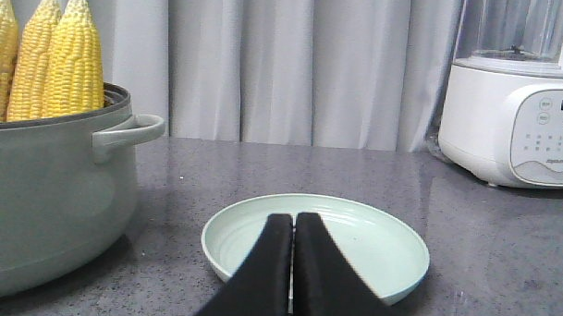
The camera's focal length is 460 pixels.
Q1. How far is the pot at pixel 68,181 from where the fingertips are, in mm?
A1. approx. 267 millimeters

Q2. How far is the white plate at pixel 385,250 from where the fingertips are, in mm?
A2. approx. 321 millimeters

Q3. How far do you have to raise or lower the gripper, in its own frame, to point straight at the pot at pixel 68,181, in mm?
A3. 81 millimeters down

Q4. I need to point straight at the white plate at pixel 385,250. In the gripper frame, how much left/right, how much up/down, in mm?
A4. 85 millimeters to the right, then 182 millimeters down

